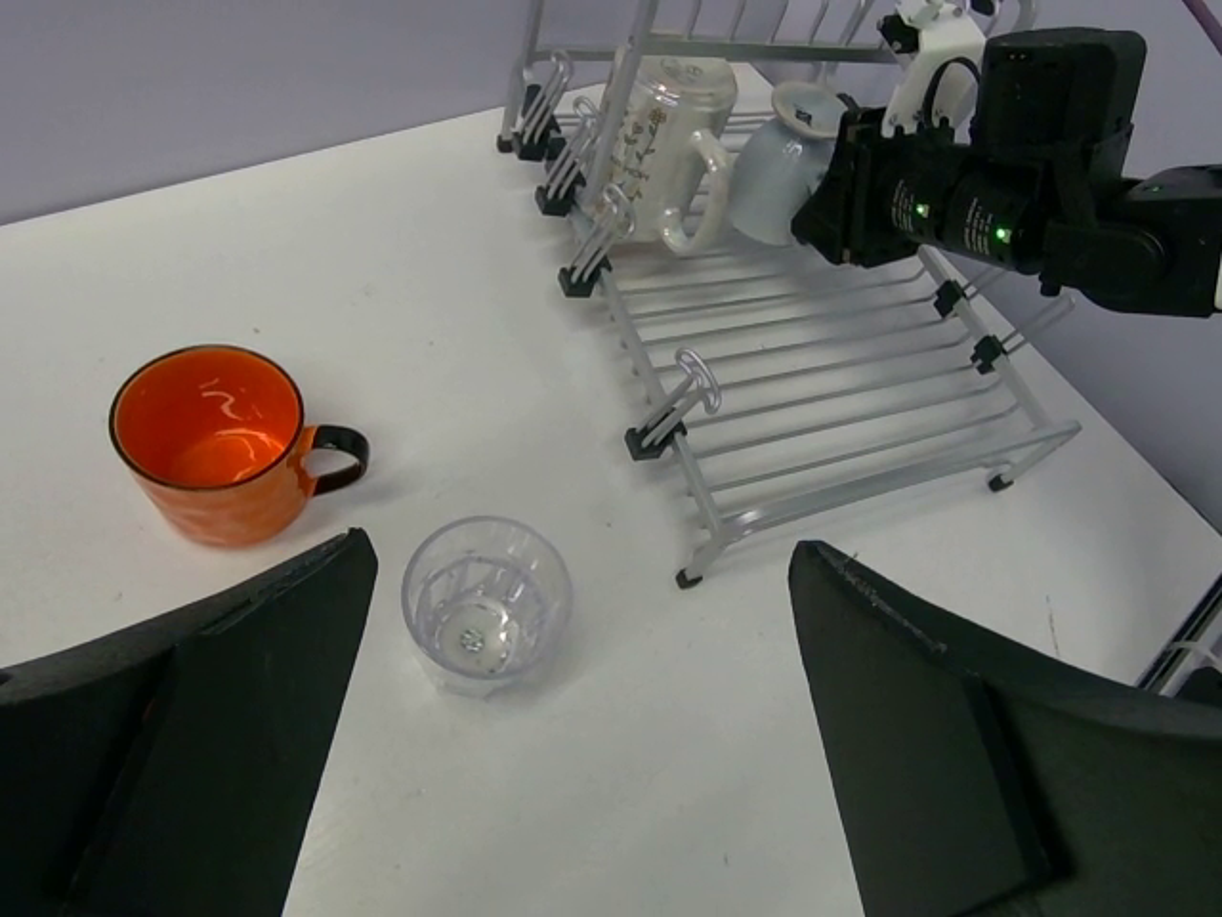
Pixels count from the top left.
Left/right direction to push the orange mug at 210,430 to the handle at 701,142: right.
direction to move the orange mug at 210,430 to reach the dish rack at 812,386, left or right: right
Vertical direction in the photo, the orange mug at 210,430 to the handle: up.
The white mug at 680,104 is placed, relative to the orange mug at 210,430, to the right in this shot.
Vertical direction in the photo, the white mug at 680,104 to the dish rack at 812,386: down.
